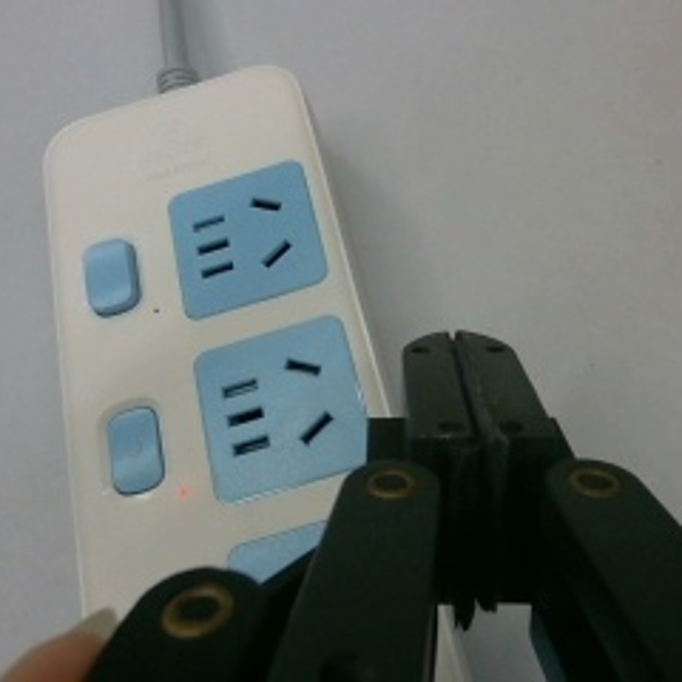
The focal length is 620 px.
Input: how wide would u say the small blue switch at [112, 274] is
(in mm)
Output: 14 mm
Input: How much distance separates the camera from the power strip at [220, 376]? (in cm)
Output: 13.7 cm
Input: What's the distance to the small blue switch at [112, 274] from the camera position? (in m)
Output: 0.148 m
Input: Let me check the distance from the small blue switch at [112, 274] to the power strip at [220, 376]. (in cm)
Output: 3.9 cm
